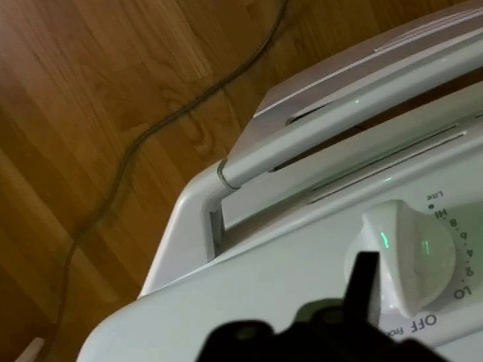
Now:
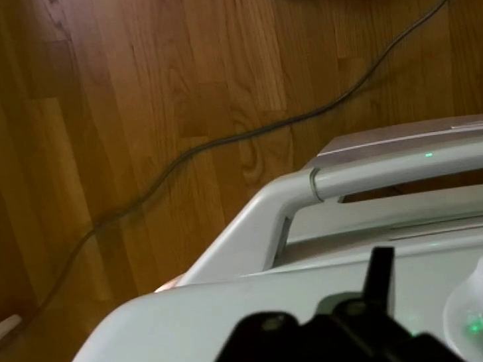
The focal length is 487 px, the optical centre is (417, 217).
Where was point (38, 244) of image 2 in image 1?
[29, 271]
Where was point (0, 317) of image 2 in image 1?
[26, 342]
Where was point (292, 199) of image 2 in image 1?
[210, 196]
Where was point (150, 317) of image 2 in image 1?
[121, 332]
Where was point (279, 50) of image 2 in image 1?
[184, 14]
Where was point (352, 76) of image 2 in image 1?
[266, 20]
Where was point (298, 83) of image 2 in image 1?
[215, 43]
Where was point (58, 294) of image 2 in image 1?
[67, 309]
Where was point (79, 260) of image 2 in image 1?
[73, 274]
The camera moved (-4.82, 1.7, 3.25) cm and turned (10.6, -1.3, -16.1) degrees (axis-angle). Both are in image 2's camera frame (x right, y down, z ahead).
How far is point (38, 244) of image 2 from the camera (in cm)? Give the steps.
In image 1: (29, 271)
Lens distortion: small
Corrected for the turn = (29, 271) rotated by (-10.6, 1.3, 16.1) degrees = (28, 252)
Disparity in x = 28 - 38 = -10 px
Pixels from centre = 28 - 417 = -389 px
Depth = (focal length × move right - pixels from centre × move ahead) / disparity = (487 × (-4.82) - (-389) × 3.25) / (-10) = (-2347.34 - (-1264.25)) / (-10) = -1083.09 / (-10) = 108.3 cm
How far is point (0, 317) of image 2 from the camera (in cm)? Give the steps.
In image 1: (26, 342)
Lens distortion: small
Corrected for the turn = (26, 342) rotated by (-10.6, 1.3, 16.1) degrees = (-5, 320)
Disparity in x = -5 - 0 = -5 px, too small to triangulate
Depth by eye ≈ 115.1 cm
